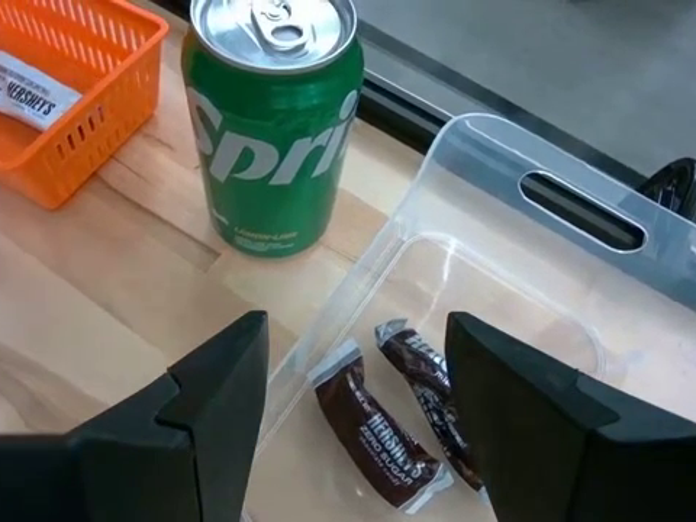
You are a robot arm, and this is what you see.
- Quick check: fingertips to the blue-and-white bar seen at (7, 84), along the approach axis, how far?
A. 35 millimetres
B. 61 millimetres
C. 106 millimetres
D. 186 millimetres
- D.
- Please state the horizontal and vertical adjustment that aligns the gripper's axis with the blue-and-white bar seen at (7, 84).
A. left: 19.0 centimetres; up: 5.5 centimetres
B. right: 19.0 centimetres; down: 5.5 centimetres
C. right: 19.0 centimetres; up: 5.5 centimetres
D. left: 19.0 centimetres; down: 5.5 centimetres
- A.
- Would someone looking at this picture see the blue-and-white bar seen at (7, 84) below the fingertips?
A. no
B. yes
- A.
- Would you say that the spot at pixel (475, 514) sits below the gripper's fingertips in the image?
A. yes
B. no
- A.
